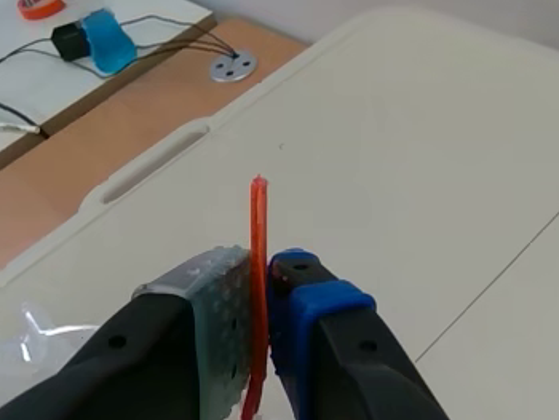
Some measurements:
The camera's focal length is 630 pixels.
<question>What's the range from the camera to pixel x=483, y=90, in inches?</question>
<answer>From the lens, pixel x=483, y=90 is about 18.6 inches away.</answer>
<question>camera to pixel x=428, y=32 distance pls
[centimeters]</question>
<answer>The camera is separated from pixel x=428, y=32 by 53.4 centimeters.</answer>
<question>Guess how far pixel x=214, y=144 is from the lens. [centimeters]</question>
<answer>The camera sees pixel x=214, y=144 at a depth of 49.5 centimeters.</answer>
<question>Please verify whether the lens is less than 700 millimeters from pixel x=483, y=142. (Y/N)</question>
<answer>Y</answer>
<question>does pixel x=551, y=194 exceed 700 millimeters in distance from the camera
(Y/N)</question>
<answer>N</answer>
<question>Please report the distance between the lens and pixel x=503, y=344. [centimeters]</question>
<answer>From the viewpoint of this photo, pixel x=503, y=344 is 32.9 centimeters away.</answer>
